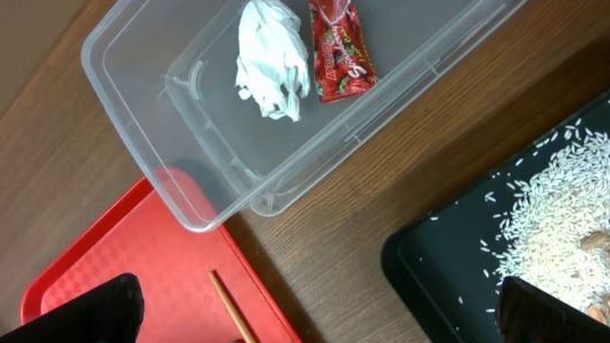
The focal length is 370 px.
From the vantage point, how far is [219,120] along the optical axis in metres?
0.367

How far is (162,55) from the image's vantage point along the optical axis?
351 mm

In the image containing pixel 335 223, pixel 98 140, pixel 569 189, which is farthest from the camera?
pixel 98 140

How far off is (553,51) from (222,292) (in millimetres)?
356

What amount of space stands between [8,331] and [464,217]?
0.557m

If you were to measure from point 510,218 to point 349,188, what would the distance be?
0.430ft

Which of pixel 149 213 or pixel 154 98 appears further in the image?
pixel 149 213

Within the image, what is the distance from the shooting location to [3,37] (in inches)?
18.41

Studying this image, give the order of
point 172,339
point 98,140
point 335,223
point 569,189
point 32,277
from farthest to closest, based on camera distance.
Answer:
point 32,277 → point 98,140 → point 172,339 → point 335,223 → point 569,189

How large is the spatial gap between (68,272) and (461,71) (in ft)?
1.544

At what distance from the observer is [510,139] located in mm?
284

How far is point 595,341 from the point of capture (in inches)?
2.44

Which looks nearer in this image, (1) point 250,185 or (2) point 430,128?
(2) point 430,128

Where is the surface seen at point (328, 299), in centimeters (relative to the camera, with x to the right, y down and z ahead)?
(2.2, 11.5, 33.9)

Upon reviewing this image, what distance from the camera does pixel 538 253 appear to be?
0.911 ft

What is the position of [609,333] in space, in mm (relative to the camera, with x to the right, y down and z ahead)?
(53, 28, 63)

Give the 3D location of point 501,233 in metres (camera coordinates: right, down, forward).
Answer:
(0.155, 0.049, 0.286)

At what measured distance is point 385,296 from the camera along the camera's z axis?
321 millimetres

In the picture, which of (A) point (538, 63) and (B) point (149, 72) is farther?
(B) point (149, 72)

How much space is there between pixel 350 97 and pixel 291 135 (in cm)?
6.4

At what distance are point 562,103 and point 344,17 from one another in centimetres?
18.4

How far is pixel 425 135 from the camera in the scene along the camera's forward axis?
305 millimetres

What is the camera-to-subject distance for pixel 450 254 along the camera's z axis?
0.300 metres
